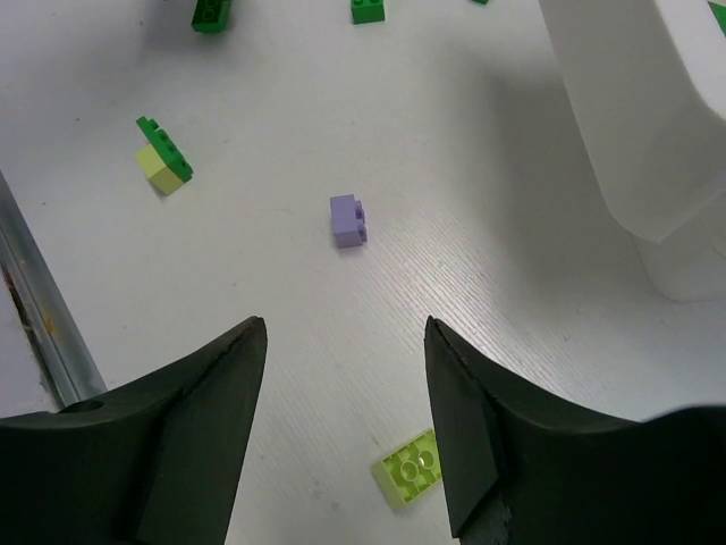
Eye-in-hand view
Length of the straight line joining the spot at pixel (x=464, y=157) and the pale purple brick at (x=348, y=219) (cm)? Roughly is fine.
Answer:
12 cm.
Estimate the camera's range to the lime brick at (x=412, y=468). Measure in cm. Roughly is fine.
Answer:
29 cm.
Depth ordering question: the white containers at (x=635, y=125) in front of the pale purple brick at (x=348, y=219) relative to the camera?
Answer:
Yes.
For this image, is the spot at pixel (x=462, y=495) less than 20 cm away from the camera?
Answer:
Yes.
